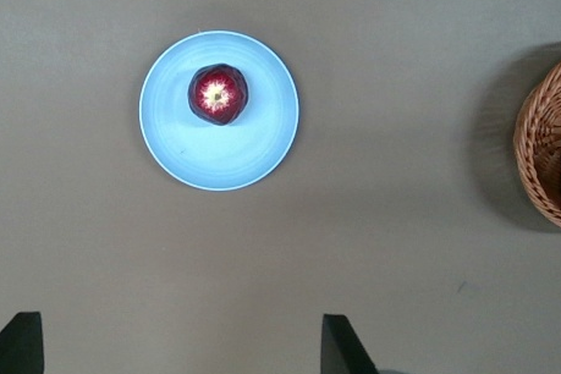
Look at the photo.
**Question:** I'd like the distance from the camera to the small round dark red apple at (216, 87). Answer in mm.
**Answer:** Roughly 528 mm

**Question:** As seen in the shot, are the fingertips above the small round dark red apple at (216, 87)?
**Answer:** No

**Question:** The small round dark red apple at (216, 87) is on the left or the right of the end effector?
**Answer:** Right

